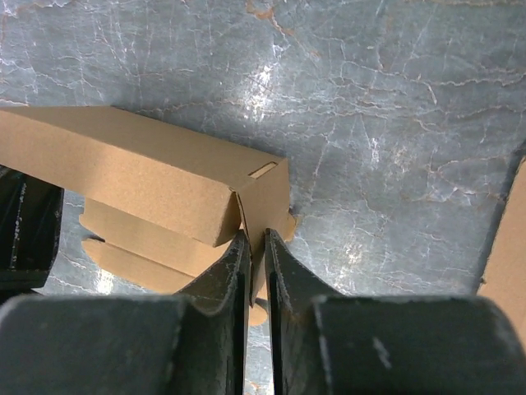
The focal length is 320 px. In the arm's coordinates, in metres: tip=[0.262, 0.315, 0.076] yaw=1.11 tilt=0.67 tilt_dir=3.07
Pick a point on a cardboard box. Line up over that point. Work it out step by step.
Cardboard box: at (503, 285)
Where the gripper would land: (272, 217)
Error right in the image: about 0.127 m
Error up in the image: about -0.041 m
Image right, in the arm's axes = (cos(yaw), sin(yaw)) = (cos(1.11), sin(1.11)) = (0.445, 0.896)
Image up, in the arm's axes = (-sin(yaw), cos(yaw)) = (-0.896, 0.445)
Move = error right * image right + error up * image up = 0.127 * (0.445, 0.896) + (-0.041) * (-0.896, 0.445) = (0.093, 0.096) m
Goal = tip + move = (0.262, 0.315) + (0.093, 0.096) = (0.355, 0.411) m
Distance to move = sqrt(0.093^2 + 0.096^2) = 0.134 m
Lined up before the move (within 0.02 m)? 0.134 >= 0.02, so no
